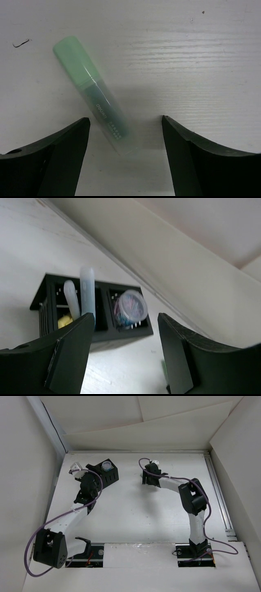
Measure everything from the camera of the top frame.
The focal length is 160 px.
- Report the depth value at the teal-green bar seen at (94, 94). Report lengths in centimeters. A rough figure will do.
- 15 centimetres.
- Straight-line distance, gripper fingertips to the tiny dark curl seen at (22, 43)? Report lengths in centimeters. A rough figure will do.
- 12 centimetres.
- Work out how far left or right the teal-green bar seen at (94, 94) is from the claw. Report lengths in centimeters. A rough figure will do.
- Left 3 centimetres.
